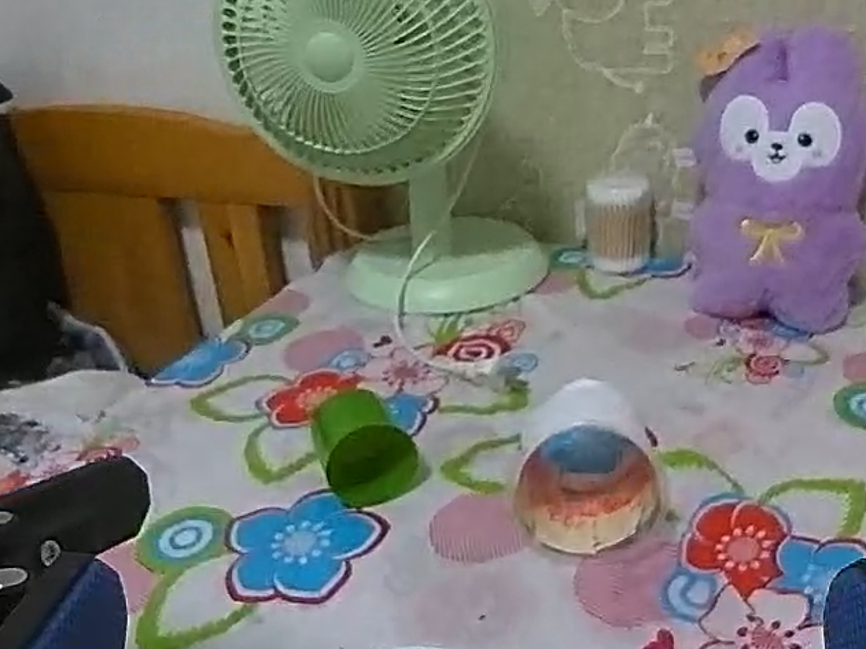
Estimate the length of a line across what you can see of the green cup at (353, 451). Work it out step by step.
Actual size ≈ 4.9 cm
Endpoints: (323, 467), (400, 428)
Size in the image = sqrt((400 - 323)^2 + (467 - 428)^2) = 86 px
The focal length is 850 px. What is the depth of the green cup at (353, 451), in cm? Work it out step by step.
Distance = focal length * actual size / size in the image = 850 * 4.9 / 86 = 48.4 cm
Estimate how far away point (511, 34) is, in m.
0.722
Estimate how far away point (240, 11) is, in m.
0.567
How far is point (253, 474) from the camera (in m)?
0.490
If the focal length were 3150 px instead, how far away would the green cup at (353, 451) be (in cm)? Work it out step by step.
Distance = focal length * actual size / size in the image = 3150 * 4.9 / 86 = 179.5 cm
